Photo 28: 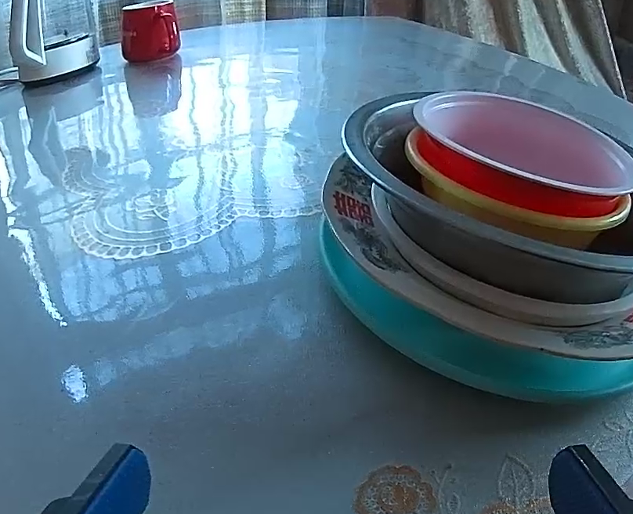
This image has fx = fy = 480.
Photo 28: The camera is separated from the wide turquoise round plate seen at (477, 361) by 17.1 cm.
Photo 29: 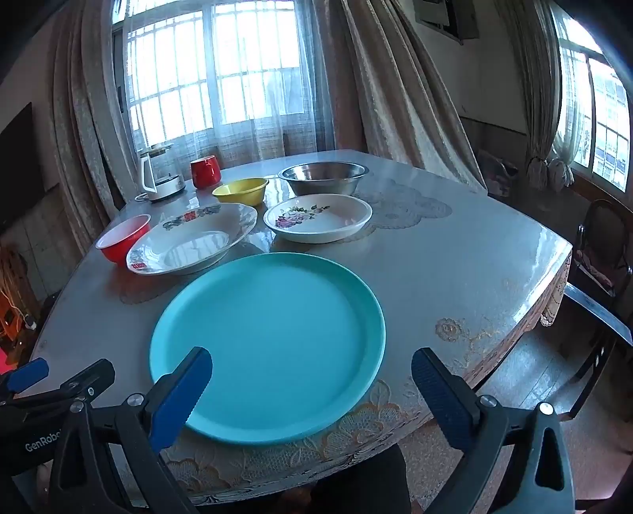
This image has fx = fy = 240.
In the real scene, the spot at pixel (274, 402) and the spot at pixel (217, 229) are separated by 28.9 cm, point to point.
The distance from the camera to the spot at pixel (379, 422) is 13.2 cm.
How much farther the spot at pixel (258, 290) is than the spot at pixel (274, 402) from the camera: 9.4 cm.
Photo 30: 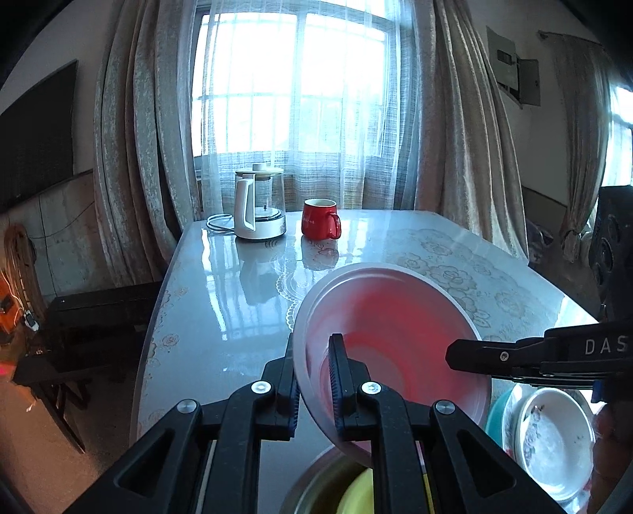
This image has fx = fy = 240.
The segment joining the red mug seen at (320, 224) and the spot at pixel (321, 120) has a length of 77.1 cm.
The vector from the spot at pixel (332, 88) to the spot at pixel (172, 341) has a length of 122.4 cm.
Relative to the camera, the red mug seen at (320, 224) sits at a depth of 55.4 cm.
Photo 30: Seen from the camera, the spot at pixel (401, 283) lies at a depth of 15.6 cm.
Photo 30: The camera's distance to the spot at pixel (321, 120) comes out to 99.6 cm.
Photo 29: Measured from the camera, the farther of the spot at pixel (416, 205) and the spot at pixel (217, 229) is the spot at pixel (416, 205).
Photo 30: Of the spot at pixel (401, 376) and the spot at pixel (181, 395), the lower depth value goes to the spot at pixel (401, 376).
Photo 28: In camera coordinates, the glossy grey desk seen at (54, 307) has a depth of 21.4 cm.
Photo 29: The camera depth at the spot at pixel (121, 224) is 36.0 cm.
